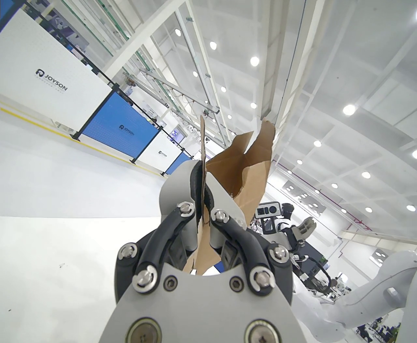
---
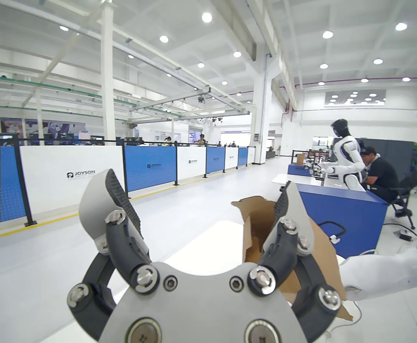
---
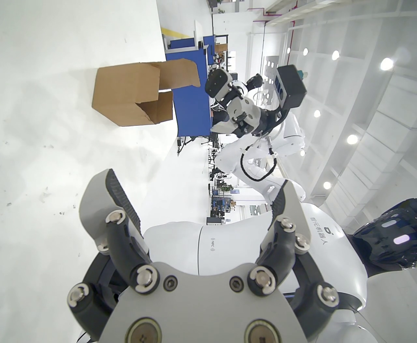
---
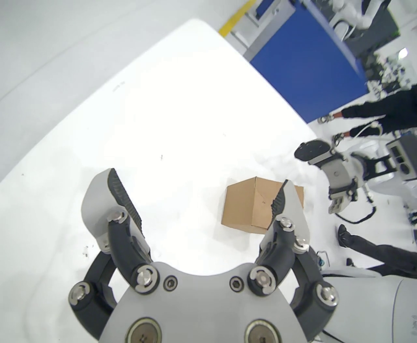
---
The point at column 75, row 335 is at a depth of 0.17 meters.
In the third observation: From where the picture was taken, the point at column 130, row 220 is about 0.08 meters away.
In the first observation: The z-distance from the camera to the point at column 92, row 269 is 0.34 meters.
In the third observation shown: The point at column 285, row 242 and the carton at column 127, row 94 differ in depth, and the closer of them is the point at column 285, row 242.
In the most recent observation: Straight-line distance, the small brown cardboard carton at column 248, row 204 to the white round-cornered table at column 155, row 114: 0.23 meters.
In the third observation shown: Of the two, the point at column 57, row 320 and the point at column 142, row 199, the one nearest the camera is the point at column 57, row 320.
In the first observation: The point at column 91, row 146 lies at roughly 2.77 meters from the camera.
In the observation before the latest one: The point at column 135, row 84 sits 0.26 meters from the camera.
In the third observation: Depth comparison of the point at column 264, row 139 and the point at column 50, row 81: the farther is the point at column 264, row 139.
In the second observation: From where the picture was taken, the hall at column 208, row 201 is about 3.12 meters away.
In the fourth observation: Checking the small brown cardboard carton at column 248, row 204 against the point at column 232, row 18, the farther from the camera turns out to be the point at column 232, row 18.
